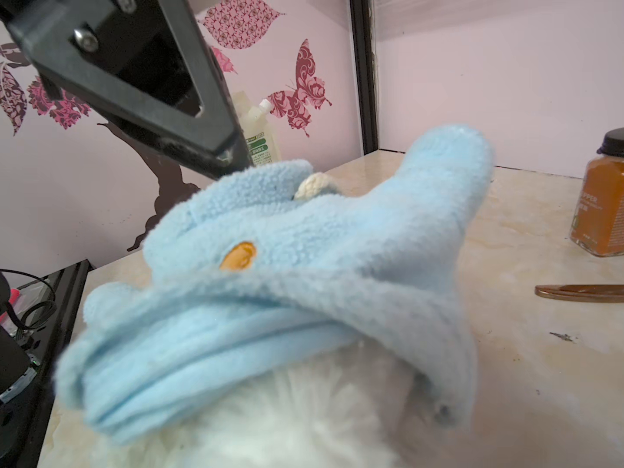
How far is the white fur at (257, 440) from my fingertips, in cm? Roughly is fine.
approx 4 centimetres
